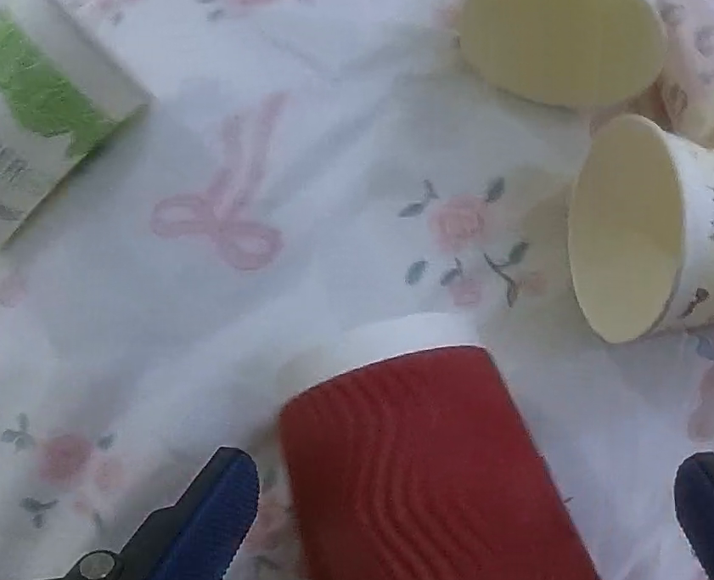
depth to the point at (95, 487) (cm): 15.2
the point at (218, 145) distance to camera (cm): 17.8
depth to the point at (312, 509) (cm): 12.0
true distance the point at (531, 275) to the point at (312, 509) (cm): 10.9
